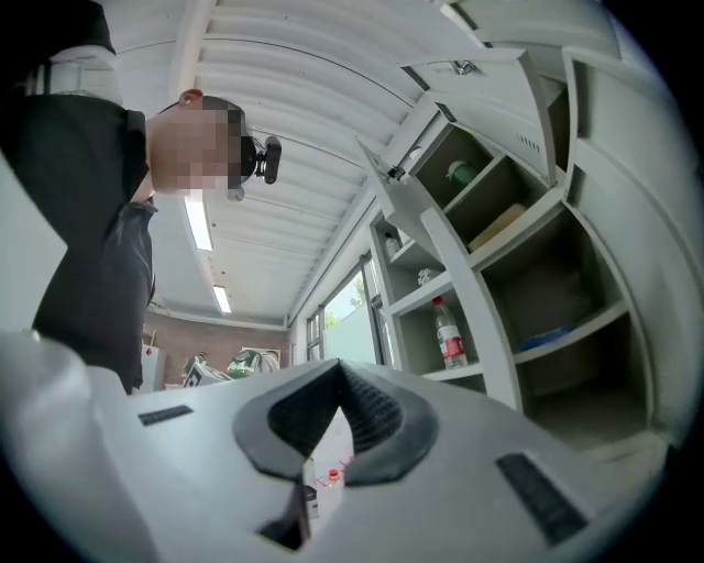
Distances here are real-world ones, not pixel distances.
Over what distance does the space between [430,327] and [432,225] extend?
0.54m

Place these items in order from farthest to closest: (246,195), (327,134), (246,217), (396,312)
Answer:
(246,217), (246,195), (327,134), (396,312)

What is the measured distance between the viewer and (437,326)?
0.47 metres

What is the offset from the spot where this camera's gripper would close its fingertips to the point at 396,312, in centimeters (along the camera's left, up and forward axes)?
(-17.4, -5.2, 42.7)

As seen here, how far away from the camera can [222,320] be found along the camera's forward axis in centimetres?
379.0

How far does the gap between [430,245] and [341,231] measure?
1786 mm

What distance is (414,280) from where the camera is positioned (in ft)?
2.29

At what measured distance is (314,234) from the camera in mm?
2234

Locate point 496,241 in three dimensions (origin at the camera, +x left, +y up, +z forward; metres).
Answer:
(-0.318, 0.084, 0.276)

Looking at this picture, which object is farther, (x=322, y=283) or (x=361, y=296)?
(x=322, y=283)

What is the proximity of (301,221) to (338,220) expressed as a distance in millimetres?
465

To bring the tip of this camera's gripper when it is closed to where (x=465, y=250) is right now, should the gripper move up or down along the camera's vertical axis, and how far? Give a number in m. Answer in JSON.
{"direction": "up", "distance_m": 0.130}

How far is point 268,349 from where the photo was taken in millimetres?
4152

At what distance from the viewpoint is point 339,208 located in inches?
75.40

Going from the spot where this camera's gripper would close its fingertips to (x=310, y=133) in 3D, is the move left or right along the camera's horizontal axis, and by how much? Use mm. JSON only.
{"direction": "left", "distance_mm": 306}

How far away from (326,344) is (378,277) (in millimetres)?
2681

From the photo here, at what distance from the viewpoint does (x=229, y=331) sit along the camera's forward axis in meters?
3.89

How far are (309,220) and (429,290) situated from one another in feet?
6.27

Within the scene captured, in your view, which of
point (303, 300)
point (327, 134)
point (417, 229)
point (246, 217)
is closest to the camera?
point (417, 229)

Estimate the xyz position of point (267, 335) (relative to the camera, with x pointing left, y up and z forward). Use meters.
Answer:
(2.204, -1.546, 4.315)

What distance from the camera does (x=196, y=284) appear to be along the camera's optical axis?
108.01 inches

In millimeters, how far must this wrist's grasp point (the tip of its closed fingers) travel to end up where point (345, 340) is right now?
2417

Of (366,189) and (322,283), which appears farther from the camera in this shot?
(322,283)

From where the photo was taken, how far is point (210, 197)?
1.47 m

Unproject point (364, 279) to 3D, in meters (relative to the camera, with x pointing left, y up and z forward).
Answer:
(-0.225, 0.015, 2.025)

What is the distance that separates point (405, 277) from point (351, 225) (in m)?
1.39

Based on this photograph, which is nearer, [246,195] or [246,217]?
[246,195]
